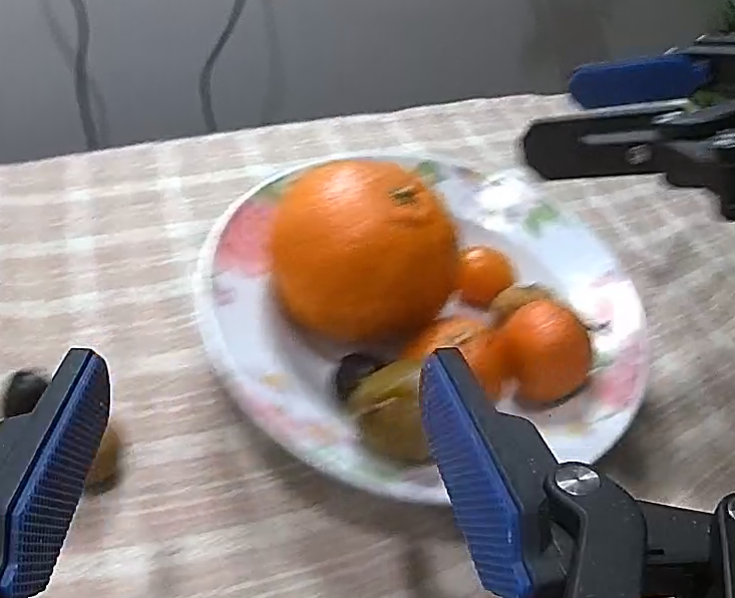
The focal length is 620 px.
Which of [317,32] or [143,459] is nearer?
[143,459]

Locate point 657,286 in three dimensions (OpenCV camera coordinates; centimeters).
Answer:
(15.7, -0.2, 30.7)

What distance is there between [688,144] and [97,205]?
0.853 ft

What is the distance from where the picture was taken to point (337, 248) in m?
0.206

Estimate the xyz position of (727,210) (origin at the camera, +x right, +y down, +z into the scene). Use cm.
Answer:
(8.6, -1.7, 12.7)

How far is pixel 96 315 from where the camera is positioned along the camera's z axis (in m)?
0.236

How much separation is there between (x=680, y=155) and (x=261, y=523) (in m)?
0.163

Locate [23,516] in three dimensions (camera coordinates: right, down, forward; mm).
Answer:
(-44, 31, 70)

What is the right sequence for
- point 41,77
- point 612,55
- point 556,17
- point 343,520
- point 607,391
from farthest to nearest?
1. point 612,55
2. point 556,17
3. point 41,77
4. point 607,391
5. point 343,520

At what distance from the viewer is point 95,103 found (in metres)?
0.468

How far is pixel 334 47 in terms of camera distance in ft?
1.750

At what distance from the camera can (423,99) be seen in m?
0.622

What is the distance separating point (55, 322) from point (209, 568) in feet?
0.397

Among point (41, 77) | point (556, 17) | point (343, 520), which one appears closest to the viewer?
point (343, 520)

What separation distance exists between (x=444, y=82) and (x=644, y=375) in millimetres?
476

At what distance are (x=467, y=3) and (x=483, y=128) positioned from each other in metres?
0.243

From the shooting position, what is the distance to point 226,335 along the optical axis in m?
0.202

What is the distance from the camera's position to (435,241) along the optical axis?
0.716 ft

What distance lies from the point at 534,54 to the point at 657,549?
66.6 centimetres

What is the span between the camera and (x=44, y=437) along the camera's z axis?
0.086 metres

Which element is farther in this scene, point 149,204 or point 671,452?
point 149,204

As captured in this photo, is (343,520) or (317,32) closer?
(343,520)

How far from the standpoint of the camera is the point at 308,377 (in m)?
0.219
